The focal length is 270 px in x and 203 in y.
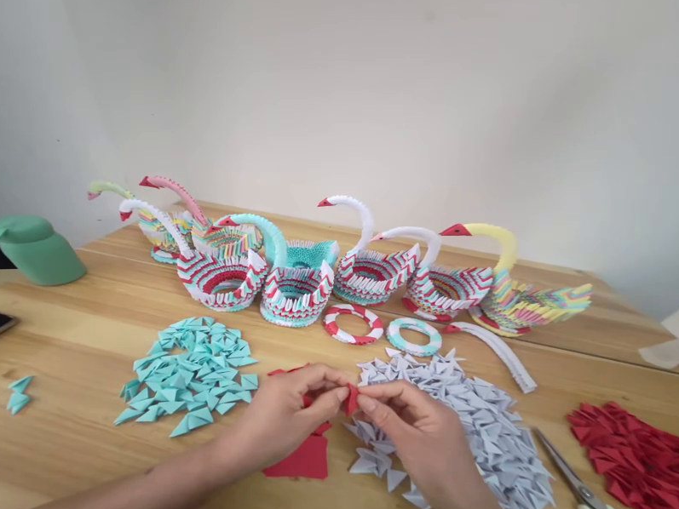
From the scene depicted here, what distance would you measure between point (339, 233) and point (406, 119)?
1.185ft

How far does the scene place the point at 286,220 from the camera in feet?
2.393

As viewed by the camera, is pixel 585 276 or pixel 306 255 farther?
pixel 585 276

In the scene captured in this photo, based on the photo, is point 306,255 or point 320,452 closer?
point 320,452

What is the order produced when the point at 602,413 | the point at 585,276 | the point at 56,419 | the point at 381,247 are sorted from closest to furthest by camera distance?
1. the point at 56,419
2. the point at 602,413
3. the point at 381,247
4. the point at 585,276

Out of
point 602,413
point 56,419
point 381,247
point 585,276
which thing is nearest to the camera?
point 56,419

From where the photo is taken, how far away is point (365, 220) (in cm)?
40.4

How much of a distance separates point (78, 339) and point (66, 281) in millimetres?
152

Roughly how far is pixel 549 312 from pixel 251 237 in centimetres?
49.8

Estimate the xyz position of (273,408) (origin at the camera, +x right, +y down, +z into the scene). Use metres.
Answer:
(-0.053, 0.165, 0.197)

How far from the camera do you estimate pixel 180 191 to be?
1.416ft

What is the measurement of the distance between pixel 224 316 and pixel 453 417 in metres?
0.330

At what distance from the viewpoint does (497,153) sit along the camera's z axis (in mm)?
660

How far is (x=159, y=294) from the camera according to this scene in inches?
16.05

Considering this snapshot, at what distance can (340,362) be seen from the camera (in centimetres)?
36.1

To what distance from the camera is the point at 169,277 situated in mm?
453

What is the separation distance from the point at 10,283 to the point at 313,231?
24.95 inches

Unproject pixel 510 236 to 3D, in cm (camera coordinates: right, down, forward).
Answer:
(24.7, -3.3, 44.5)

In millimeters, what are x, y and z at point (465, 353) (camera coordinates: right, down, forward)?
(198, 213, 448)

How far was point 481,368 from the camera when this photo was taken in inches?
16.87

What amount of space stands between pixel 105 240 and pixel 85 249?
1.79 inches

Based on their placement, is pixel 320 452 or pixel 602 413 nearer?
pixel 320 452

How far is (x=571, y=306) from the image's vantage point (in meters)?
0.479
